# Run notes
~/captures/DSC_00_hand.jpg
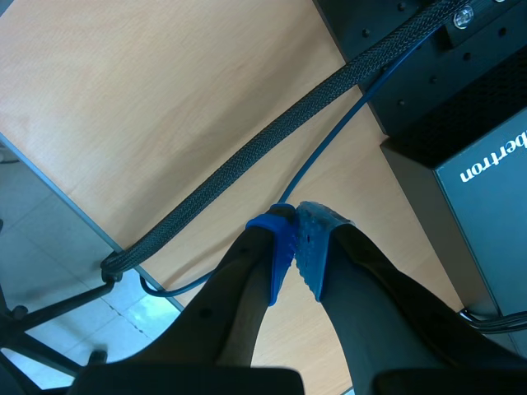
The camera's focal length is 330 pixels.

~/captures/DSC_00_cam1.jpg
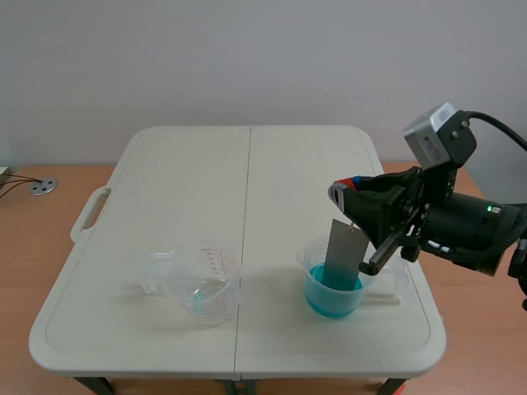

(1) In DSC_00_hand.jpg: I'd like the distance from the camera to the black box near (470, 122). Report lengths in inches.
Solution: 8.4 in
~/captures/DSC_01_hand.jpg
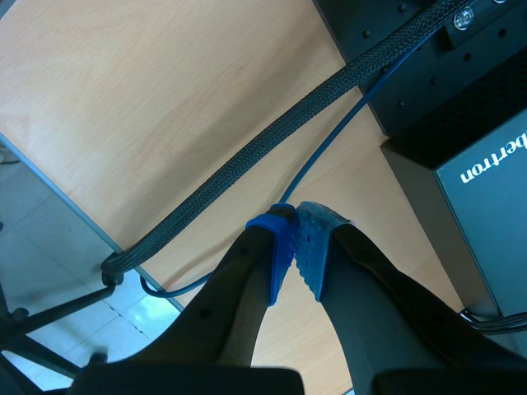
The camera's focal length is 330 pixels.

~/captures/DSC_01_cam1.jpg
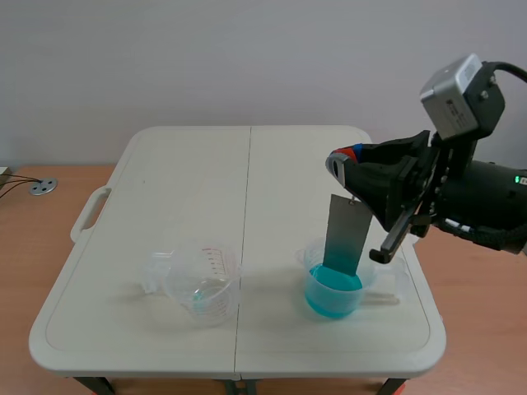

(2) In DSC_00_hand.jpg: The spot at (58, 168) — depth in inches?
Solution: 9.6 in
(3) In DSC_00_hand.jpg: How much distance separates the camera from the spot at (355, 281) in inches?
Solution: 3.5 in
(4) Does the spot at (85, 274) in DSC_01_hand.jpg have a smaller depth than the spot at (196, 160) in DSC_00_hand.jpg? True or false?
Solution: false
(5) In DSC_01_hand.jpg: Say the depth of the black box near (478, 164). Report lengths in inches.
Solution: 7.9 in
